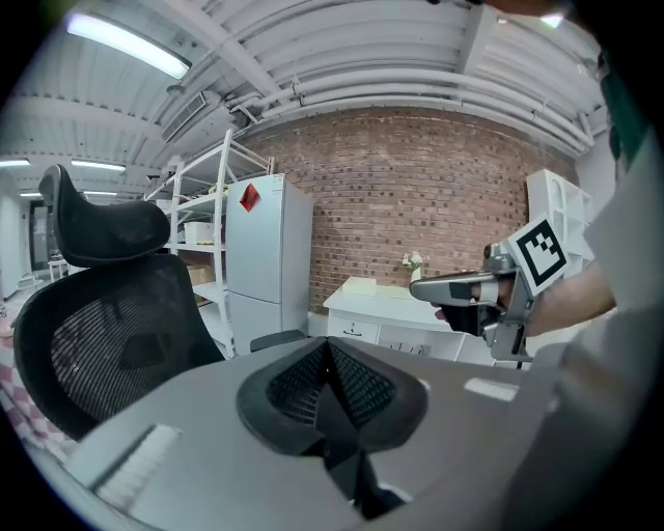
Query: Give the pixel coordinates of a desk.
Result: 393,300
